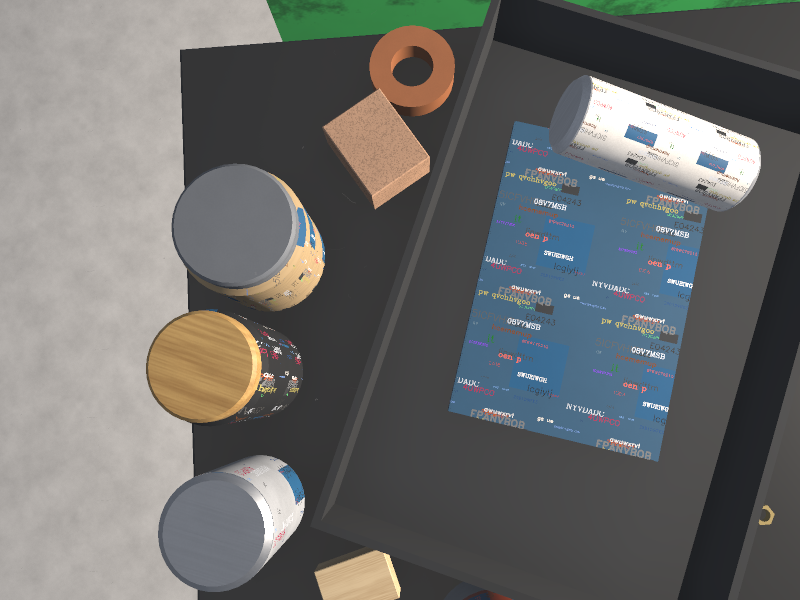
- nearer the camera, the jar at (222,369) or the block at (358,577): jar
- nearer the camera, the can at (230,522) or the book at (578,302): can
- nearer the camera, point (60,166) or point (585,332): point (585,332)
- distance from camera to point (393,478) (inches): 20.9
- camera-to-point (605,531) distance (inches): 20.6
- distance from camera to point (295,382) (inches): 20.2
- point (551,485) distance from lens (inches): 20.8
